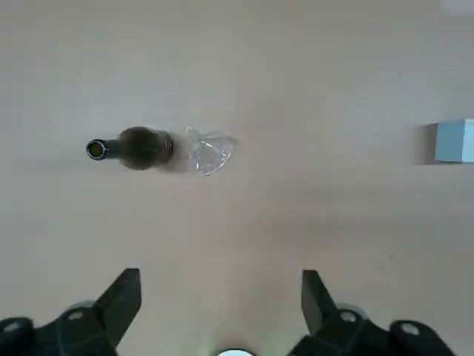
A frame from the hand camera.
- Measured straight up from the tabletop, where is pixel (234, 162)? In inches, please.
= 0.0
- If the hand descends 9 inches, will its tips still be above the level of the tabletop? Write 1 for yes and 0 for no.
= 1.
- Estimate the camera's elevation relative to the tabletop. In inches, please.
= 27.2
